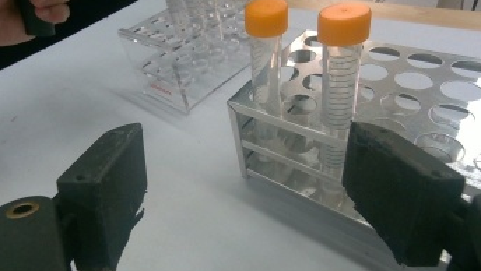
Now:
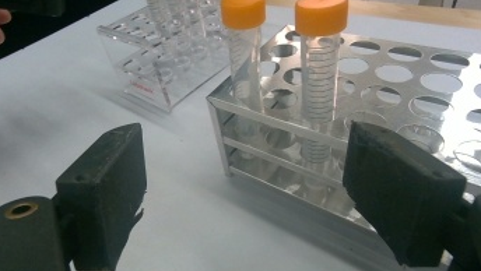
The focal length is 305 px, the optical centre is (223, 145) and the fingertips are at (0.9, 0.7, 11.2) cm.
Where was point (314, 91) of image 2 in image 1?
[334, 98]
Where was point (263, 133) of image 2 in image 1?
[281, 137]
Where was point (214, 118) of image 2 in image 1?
[234, 121]
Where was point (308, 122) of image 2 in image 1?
[327, 128]
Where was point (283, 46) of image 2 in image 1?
[301, 52]
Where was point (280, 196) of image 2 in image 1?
[296, 199]
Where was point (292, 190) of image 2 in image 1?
[308, 193]
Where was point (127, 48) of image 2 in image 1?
[147, 50]
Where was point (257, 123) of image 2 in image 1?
[275, 127]
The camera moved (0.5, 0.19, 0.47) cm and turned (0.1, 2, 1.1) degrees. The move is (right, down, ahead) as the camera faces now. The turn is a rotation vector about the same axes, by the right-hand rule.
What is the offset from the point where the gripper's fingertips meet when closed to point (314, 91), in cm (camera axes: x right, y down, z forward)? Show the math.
Same point in image 1: (334, 98)
Lens distortion: small
Corrected for the turn = (334, 98) rotated by (-0.1, -2, -1.1) degrees = (321, 97)
Parallax in x = 321 - 314 = 7 px, too small to triangulate
Depth ~ 14.3 cm
Right of the camera = (x - centre x) * depth / focal length = (314 - 223) * 14.3 / 305 = 4.3 cm
Down from the camera = (y - centre y) * depth / focal length = (91 - 145) * 14.3 / 305 = -2.5 cm
From the fingertips = (right, down, depth) - fingertips = (4.3, -2.5, 14.3) - (0.9, 0.7, 11.2) = (3.4, -3.2, 3.1) cm
Between the fingers? no
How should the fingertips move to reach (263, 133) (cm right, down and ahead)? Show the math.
Same point in image 1: (281, 137)
Lens distortion: small
Corrected for the turn = (281, 137) rotated by (-0.1, -2, -1.1) degrees = (270, 137)
Parallax in x = 270 - 263 = 7 px, too small to triangulate
Depth ~ 18.3 cm
Right of the camera = (x - centre x) * depth / focal length = (263 - 223) * 18.3 / 305 = 2.4 cm
Down from the camera = (y - centre y) * depth / focal length = (133 - 145) * 18.3 / 305 = -0.7 cm
From the fingertips = (right, down, depth) - fingertips = (2.4, -0.7, 18.3) - (0.9, 0.7, 11.2) = (1.5, -1.4, 7.1) cm
Between the fingers? no
